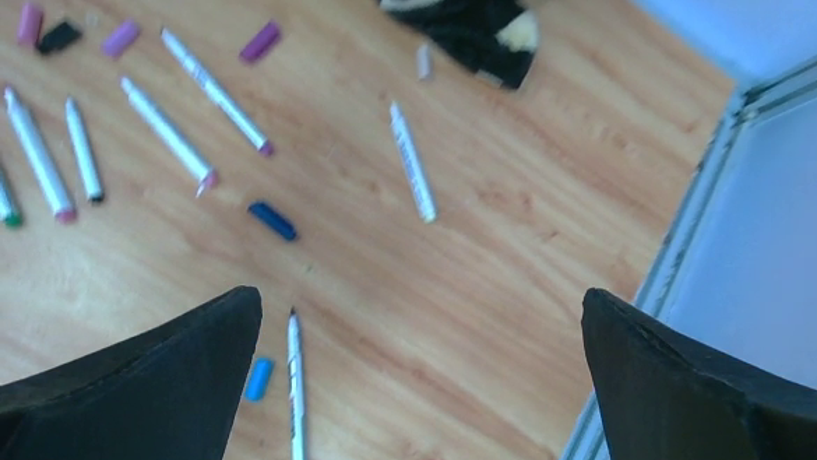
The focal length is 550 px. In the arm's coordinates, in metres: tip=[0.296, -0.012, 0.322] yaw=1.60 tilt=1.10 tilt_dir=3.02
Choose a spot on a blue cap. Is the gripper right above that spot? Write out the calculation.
Blue cap: pixel (259, 385)
Spot straight below the gripper: (322, 332)
Error right in the image: about -0.046 m
Error up in the image: about -0.041 m
Image right, in the arm's axes = (cos(yaw), sin(yaw)) = (cos(1.60), sin(1.60)) = (-0.029, 1.000)
Image up, in the arm's axes = (-sin(yaw), cos(yaw)) = (-1.000, -0.029)
Move = error right * image right + error up * image up = -0.046 * (-0.029, 1.000) + (-0.041) * (-1.000, -0.029) = (0.042, -0.045) m
New position = tip + move = (0.296, -0.012) + (0.042, -0.045) = (0.338, -0.057) m
Distance to move = sqrt(0.042^2 + (-0.045)^2) = 0.062 m
Lined up (within 0.02 m)? 0.062 >= 0.02, so no
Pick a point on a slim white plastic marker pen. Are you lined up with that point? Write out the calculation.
Slim white plastic marker pen: pixel (165, 129)
Spot straight below the gripper: (322, 332)
Error right in the image: about -0.130 m
Error up in the image: about 0.153 m
Image right, in the arm's axes = (cos(yaw), sin(yaw)) = (cos(1.60), sin(1.60)) = (-0.029, 1.000)
Image up, in the arm's axes = (-sin(yaw), cos(yaw)) = (-1.000, -0.029)
Move = error right * image right + error up * image up = -0.130 * (-0.029, 1.000) + 0.153 * (-1.000, -0.029) = (-0.149, -0.134) m
New position = tip + move = (0.296, -0.012) + (-0.149, -0.134) = (0.147, -0.146) m
Distance to move = sqrt((-0.149)^2 + (-0.134)^2) = 0.200 m
Lined up (within 0.02 m)? 0.200 >= 0.02, so no
